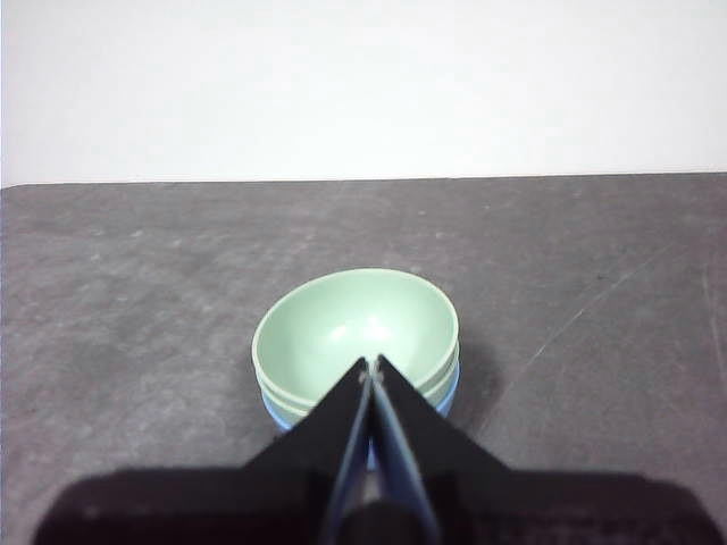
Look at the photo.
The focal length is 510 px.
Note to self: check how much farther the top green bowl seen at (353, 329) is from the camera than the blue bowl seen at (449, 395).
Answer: 0.084 meters more distance.
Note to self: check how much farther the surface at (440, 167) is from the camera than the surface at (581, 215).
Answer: 0.145 meters more distance.
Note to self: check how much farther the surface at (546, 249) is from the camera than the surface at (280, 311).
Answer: 0.196 meters more distance.
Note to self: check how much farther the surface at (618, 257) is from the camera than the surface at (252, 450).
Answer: 0.165 meters more distance.
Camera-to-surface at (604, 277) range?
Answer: The depth is 0.505 meters.
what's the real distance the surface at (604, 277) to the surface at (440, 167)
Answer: It's about 0.332 meters.
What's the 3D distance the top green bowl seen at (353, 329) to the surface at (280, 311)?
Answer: I'd say 0.065 meters.
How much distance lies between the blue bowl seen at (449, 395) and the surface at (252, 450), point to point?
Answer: Approximately 0.151 meters.
